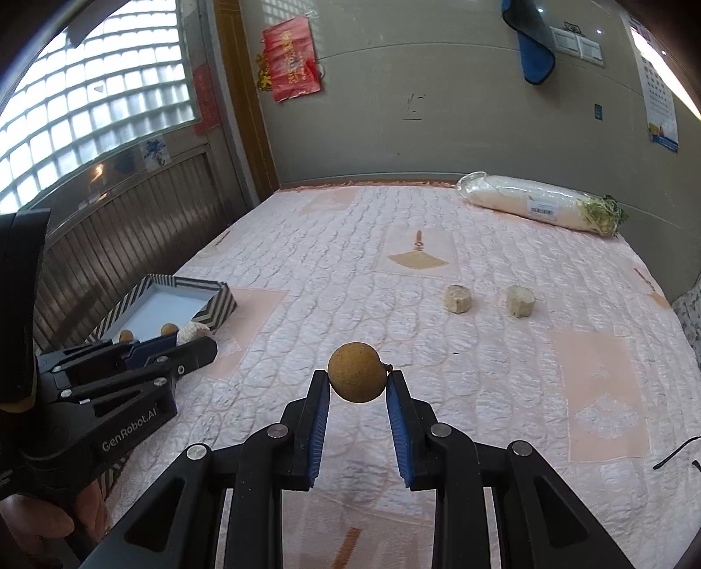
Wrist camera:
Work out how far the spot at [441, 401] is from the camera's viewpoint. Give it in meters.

approx. 0.183 meters

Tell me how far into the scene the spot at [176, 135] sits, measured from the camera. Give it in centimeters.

approx. 45.4 centimeters

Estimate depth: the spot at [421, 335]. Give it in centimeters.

approx. 23.7 centimeters

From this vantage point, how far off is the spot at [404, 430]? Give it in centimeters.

approx. 8.1 centimeters

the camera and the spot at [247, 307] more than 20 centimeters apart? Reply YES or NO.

YES

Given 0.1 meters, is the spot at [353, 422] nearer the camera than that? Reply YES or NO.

NO

